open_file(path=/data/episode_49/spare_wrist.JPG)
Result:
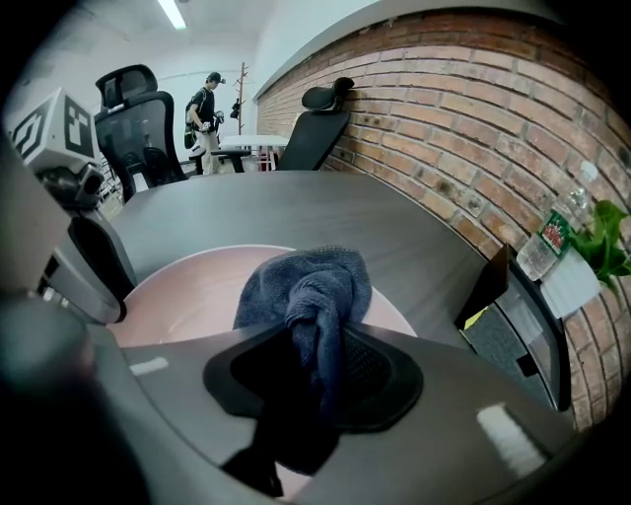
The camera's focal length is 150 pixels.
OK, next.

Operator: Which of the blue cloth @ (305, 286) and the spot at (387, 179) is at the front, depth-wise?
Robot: The blue cloth @ (305, 286) is closer.
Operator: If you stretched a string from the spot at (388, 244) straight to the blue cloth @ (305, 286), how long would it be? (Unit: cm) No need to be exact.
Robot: 18 centimeters or so.
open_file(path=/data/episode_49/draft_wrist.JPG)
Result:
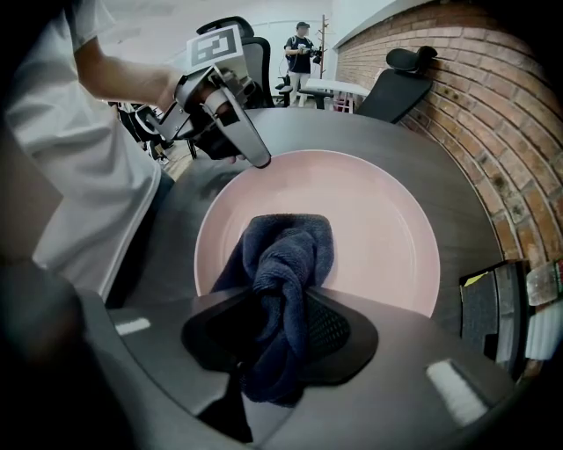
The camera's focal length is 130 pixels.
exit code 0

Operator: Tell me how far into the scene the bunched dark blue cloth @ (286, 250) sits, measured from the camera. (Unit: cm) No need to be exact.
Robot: About 10 centimeters from the camera.
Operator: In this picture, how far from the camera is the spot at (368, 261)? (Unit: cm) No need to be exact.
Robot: 12 centimeters from the camera.
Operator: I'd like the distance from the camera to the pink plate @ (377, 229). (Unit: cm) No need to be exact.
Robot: It's roughly 14 centimeters from the lens.
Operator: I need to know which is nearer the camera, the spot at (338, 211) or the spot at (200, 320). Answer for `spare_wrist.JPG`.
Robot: Pretty sure it's the spot at (200, 320).
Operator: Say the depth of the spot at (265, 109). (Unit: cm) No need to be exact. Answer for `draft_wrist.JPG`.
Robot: Estimated at 40 centimeters.
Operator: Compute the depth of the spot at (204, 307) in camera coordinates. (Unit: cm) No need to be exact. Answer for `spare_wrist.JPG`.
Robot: Somewhere near 11 centimeters.
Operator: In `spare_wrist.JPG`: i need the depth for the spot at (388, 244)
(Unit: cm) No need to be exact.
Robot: I'd say 23 centimeters.
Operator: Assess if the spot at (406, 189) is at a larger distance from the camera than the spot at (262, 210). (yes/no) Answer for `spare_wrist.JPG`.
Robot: yes
